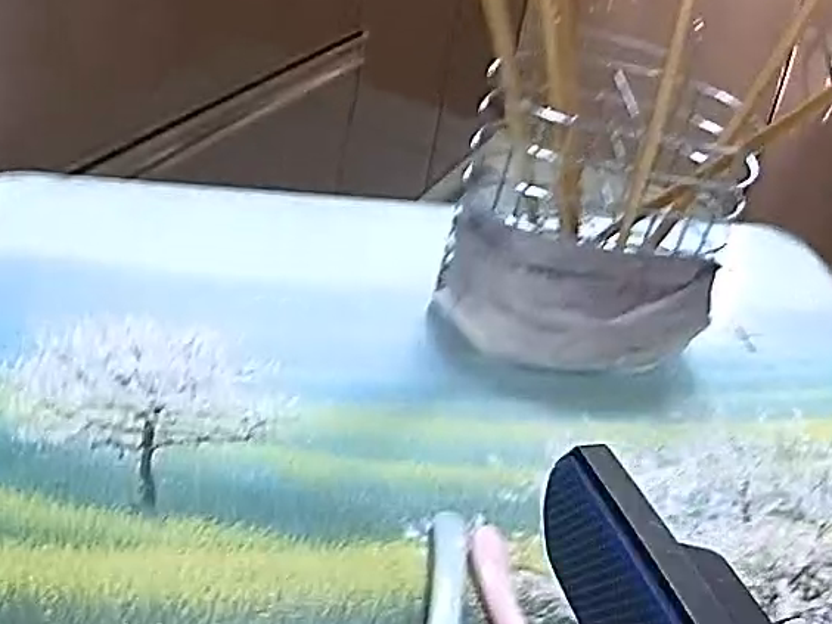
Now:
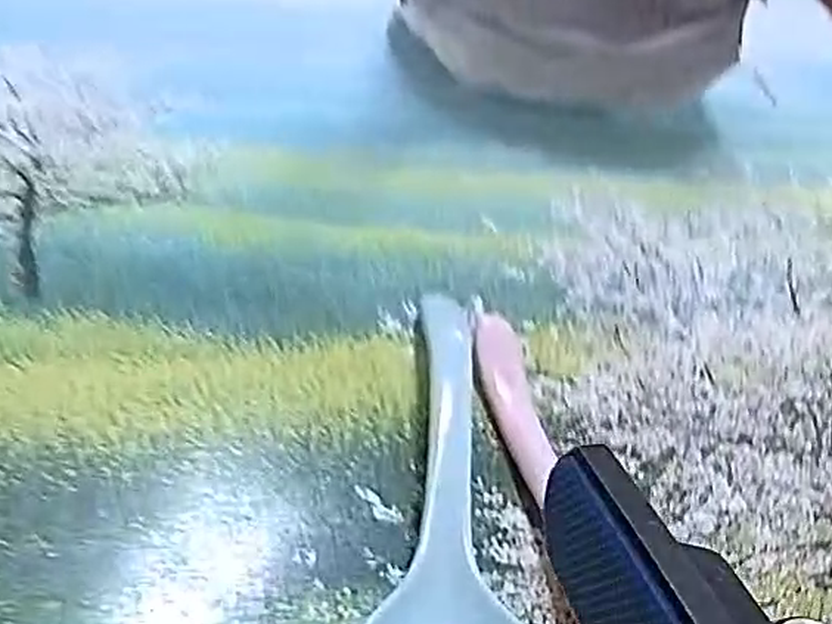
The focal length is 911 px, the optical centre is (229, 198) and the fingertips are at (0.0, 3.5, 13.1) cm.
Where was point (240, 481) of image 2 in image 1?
out of view
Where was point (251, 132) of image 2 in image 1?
[317, 391]
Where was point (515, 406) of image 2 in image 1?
[498, 588]
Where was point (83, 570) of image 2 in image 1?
out of view
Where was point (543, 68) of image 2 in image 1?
[544, 341]
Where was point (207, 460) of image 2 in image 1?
[271, 619]
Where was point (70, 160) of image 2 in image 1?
[179, 407]
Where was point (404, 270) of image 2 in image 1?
[425, 495]
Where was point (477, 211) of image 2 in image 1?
[486, 451]
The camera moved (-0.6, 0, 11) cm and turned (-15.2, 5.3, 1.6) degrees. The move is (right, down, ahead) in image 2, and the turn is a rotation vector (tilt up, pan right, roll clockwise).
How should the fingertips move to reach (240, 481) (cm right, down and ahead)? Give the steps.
In image 1: out of view, so can't triangulate
Depth ~ 23.1 cm
Right of the camera ~ 0.3 cm
Down from the camera ~ 7.4 cm
From the fingertips = (right, down, depth) - fingertips = (0.3, 7.4, 23.1) - (0.0, 3.5, 13.1) = (0.3, 3.9, 10.0) cm
Would closing now pinch that exact spot? no
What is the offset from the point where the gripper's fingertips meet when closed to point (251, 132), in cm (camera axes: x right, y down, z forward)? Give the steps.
In image 1: (317, 391)
Lens distortion: small
Corrected for the turn = (317, 391) rotated by (15.2, -5.3, -1.6) degrees = (233, 145)
Disparity in x = 233 - 251 = -18 px
Pixels from centre = 233 - 229 = 4 px
Depth = (focal length * move right - pixels from centre * move ahead) / disparity = (911 * (-0.6) - 4 * 11) / (-18) = (-546.6 - 44) / (-18) = -590.6 / (-18) = 32.8 cm
Right of the camera = (x - centre x) * depth / focal length = (251 - 229) * 32.8 / 911 = 0.8 cm
Down from the camera = (y - centre y) * depth / focal length = (132 - 198) * 32.8 / 911 = -2.4 cm
From the fingertips = (right, down, depth) - fingertips = (0.8, -2.4, 32.8) - (0.0, 3.5, 13.1) = (0.8, -5.9, 19.7) cm
Would closing now pinch that exact spot? no
